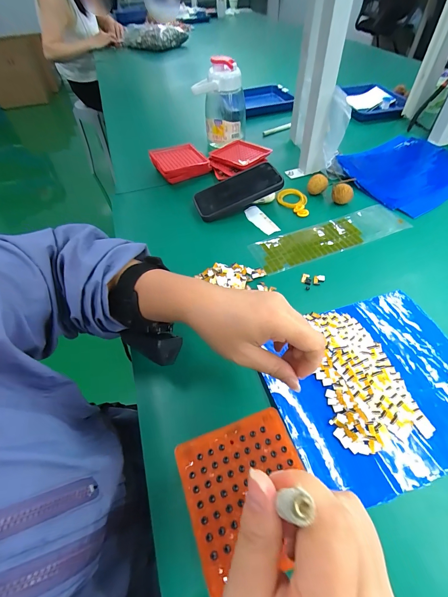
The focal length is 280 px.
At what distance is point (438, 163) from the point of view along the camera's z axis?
622 millimetres

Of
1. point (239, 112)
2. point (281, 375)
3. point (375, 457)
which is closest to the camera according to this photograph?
point (281, 375)

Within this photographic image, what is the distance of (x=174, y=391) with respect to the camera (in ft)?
1.038

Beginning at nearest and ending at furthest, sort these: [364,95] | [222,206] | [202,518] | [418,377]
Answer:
[202,518]
[418,377]
[222,206]
[364,95]

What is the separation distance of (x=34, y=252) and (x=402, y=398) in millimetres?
397

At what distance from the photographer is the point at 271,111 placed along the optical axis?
815mm

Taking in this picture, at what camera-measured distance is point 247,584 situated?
11.3cm

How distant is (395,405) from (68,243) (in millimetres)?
371

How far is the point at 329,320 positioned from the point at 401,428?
136mm

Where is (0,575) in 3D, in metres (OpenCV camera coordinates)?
(-0.133, 0.165, 0.167)

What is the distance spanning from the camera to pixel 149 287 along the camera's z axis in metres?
0.264

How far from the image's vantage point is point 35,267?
0.854 feet

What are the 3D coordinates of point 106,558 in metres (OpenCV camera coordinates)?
(-0.096, 0.212, 0.229)

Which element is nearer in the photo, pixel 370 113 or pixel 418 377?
pixel 418 377

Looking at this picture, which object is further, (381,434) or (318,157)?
(318,157)

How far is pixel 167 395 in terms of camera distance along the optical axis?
31.5 centimetres

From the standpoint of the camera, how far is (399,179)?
58.9cm

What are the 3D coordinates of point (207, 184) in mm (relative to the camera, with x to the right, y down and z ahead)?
(-31, -218, 537)

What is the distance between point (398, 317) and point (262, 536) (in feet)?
1.101

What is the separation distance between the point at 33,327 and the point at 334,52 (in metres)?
0.558

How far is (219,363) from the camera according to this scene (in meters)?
0.321

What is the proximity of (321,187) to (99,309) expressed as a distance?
451mm

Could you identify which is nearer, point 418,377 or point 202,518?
point 202,518
